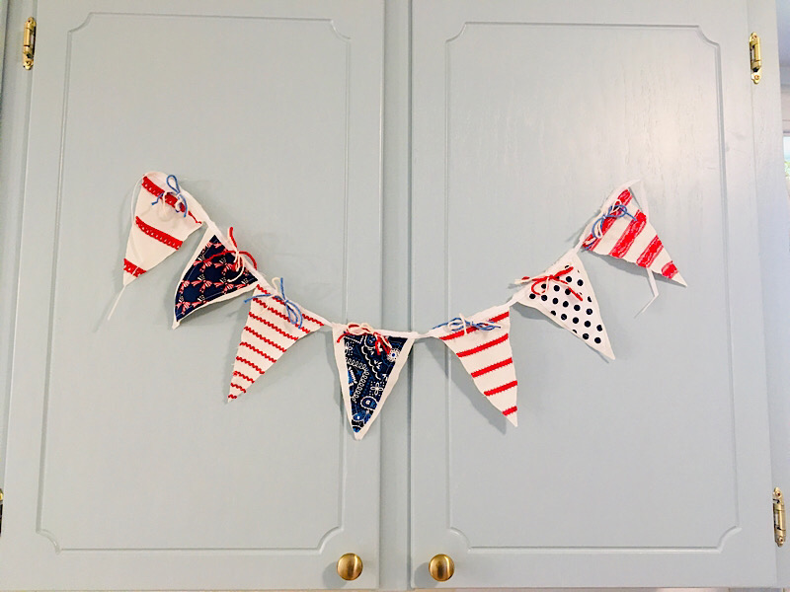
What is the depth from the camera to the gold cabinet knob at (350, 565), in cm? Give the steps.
Edge pixels: (349, 552), (349, 581)
Actual span parallel to the image plane ≈ 4.5 cm
Span in pixels = 581 − 552 = 29 px
Focal length ≈ 650 px
Distance = focal length × actual span / span in pixels = 650 × 4.5 / 29 = 100.9 cm
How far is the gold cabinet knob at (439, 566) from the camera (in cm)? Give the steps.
Edge pixels: (441, 553), (441, 582)
Actual span parallel to the image plane ≈ 4.5 cm
Span in pixels = 582 − 553 = 29 px
Distance = focal length × actual span / span in pixels = 650 × 4.5 / 29 = 100.9 cm
